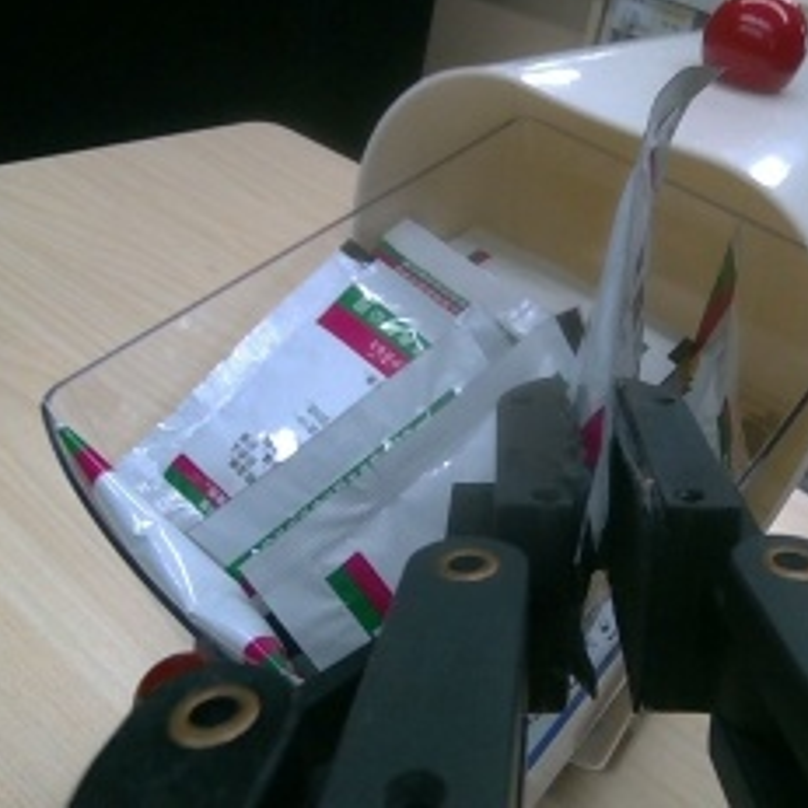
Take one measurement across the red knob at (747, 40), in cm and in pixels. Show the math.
Actual size ≈ 2.4 cm
Edges: (704, 40), (806, 40)
Size in pixels = 806 - 704 = 102 px
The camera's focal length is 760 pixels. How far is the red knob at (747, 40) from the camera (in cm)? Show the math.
Distance = focal length * actual size / size in pixels = 760 * 2.4 / 102 = 17.9 cm
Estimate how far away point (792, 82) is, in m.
0.205
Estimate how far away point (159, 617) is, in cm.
27.4
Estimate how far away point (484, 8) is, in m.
1.542
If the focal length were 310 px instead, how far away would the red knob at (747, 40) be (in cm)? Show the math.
Distance = focal length * actual size / size in pixels = 310 * 2.4 / 102 = 7.3 cm
